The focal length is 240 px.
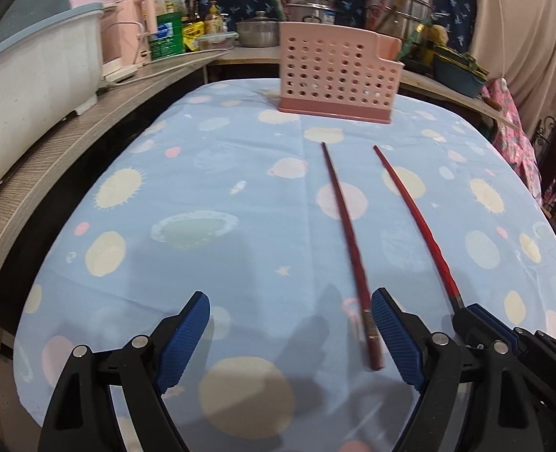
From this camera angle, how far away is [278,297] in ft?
0.489

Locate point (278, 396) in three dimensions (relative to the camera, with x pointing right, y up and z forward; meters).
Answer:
(-0.001, -0.095, 0.107)

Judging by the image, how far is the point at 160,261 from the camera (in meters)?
0.165

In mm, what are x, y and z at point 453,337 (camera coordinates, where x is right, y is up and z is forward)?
(123, -79, 119)

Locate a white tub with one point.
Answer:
(29, 88)

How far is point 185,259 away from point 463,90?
3.155 feet

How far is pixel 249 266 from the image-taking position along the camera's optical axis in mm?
163

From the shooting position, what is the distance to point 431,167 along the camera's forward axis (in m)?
0.247

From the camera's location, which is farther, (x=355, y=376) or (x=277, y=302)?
(x=277, y=302)

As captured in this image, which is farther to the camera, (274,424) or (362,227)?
(362,227)

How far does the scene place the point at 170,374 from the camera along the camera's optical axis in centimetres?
6.6

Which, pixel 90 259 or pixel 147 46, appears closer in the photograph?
pixel 90 259

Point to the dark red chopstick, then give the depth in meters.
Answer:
(347,227), 0.183 meters

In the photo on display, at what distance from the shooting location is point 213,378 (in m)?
0.114

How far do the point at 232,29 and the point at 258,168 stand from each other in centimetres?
119.3

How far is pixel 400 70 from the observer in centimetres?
26.0

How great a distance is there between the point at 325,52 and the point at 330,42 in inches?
0.67

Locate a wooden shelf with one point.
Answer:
[56, 145]

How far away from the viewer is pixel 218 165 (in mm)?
240

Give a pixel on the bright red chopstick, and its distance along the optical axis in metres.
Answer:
(423, 227), 0.183 metres

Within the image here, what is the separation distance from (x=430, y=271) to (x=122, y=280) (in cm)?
24.0

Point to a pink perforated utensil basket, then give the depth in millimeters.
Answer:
[337, 72], 278 millimeters
